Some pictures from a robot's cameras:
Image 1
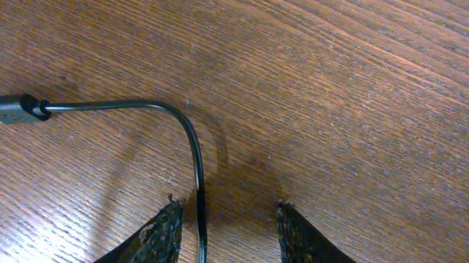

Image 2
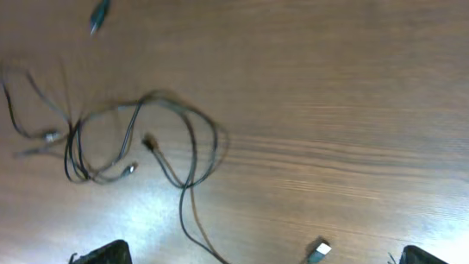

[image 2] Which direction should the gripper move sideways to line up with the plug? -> right
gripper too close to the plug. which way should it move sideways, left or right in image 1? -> right
